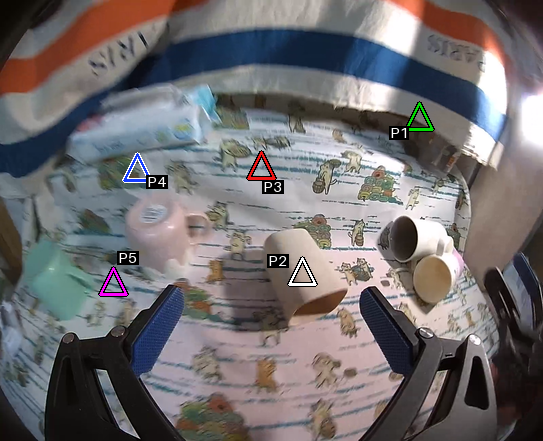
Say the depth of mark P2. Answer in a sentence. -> I'd say 8.4 inches.
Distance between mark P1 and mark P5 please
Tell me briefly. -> Close to 21.8 inches.
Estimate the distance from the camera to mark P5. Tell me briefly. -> Estimated at 9.1 inches.
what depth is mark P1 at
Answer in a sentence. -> It's 10.0 inches away.
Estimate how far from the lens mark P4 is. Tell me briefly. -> Around 9.0 inches.
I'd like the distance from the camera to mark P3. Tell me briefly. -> About 10.2 inches from the camera.
